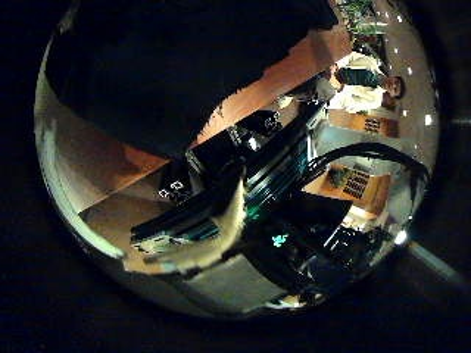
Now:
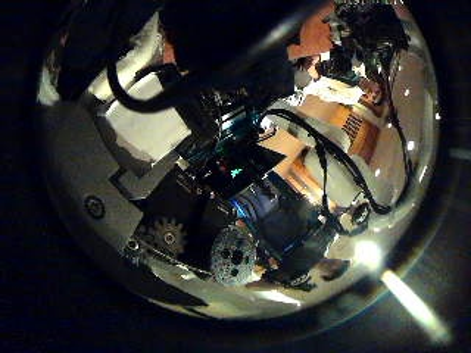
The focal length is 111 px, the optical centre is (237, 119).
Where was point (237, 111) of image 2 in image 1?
[279, 158]
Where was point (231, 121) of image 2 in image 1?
[268, 179]
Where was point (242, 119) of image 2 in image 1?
[285, 169]
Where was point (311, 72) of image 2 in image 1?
[332, 83]
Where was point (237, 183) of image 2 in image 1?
[287, 257]
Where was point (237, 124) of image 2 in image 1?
[277, 179]
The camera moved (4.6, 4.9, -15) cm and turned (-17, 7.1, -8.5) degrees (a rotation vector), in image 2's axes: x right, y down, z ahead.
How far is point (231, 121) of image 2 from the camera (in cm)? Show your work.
Same point in image 1: (268, 179)
Lens distortion: too large to triangulate
Depth by eye ≈ 37.8 cm
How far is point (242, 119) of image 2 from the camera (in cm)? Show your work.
Same point in image 1: (285, 169)
Lens distortion: too large to triangulate
Depth by eye ≈ 40.1 cm
